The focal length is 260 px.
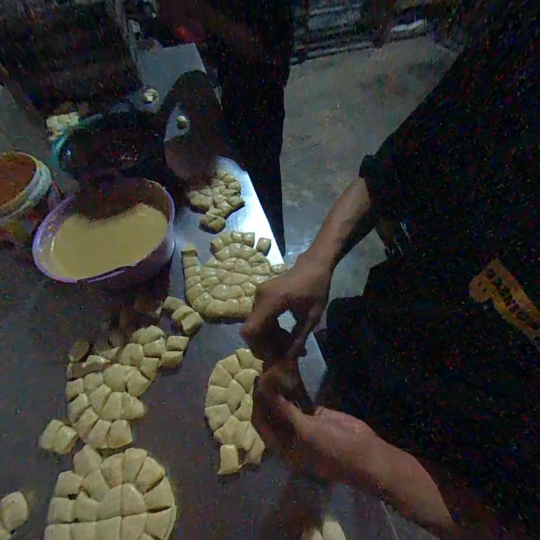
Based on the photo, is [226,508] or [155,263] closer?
[226,508]

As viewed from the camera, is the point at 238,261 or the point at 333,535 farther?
the point at 238,261

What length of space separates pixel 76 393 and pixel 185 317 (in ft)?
0.744

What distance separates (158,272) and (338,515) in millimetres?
543

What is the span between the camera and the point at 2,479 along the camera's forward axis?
1.369ft

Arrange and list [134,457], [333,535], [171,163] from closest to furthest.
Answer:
[333,535] → [134,457] → [171,163]

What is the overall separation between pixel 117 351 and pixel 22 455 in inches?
7.81

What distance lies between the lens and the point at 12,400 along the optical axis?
454 millimetres

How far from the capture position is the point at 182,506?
402mm

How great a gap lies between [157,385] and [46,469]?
19.5 cm

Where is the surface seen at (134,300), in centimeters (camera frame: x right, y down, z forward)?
(-28.9, 6.6, 56.5)

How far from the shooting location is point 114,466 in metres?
0.425

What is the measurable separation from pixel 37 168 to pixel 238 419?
0.647m

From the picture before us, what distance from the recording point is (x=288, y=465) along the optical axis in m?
0.434

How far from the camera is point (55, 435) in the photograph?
0.449m

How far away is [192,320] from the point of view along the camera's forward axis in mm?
546

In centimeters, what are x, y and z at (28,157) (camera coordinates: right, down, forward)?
(-49.8, -23.2, 54.4)

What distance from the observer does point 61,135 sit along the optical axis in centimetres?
55.0

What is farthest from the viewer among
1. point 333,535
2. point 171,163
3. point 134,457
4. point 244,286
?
point 171,163

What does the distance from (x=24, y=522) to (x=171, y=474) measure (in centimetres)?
21.8

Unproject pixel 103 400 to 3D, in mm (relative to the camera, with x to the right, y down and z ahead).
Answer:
(-299, 234, 475)

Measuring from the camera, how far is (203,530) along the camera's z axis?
387mm

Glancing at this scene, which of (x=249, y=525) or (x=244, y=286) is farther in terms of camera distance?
(x=244, y=286)
